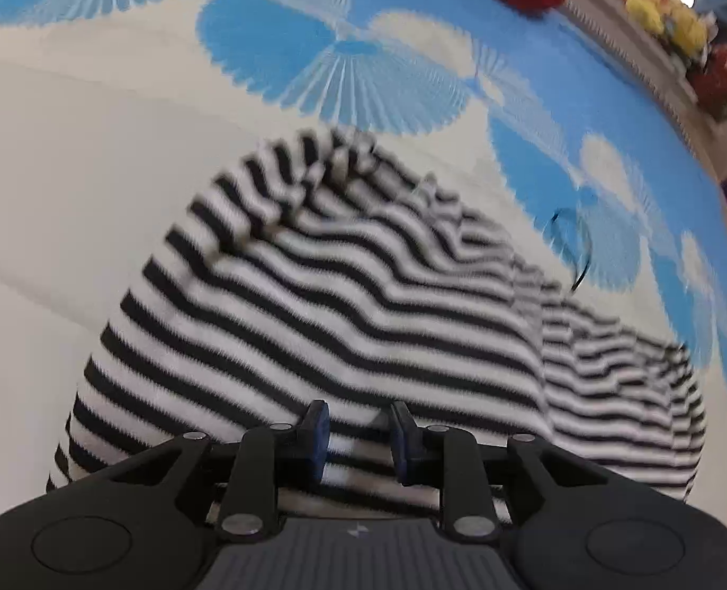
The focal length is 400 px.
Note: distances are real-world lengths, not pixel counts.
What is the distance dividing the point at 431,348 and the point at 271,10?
340 mm

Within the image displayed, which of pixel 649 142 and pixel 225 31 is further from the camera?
pixel 649 142

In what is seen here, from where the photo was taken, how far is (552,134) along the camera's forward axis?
41.8 cm

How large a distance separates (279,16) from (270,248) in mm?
276

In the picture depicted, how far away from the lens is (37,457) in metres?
0.126

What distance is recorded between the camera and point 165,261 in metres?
0.142

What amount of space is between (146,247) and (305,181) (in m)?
0.091

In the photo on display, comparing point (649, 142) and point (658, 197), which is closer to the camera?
point (658, 197)

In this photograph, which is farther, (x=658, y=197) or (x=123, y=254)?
(x=658, y=197)

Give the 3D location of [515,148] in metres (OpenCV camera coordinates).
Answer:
(0.154, -0.151, 0.364)

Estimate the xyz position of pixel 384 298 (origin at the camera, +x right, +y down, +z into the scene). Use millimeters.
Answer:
(9, 1, 172)

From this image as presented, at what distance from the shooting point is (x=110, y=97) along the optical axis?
0.667 feet

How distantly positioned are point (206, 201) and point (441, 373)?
0.401 ft

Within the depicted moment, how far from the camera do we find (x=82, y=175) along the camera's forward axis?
181 millimetres

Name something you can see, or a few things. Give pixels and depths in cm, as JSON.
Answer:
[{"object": "black-and-white striped garment", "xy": [351, 311], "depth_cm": 16.6}]

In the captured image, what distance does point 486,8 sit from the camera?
20.59 inches

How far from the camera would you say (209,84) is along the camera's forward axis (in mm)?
238

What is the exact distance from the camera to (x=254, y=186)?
0.167 meters
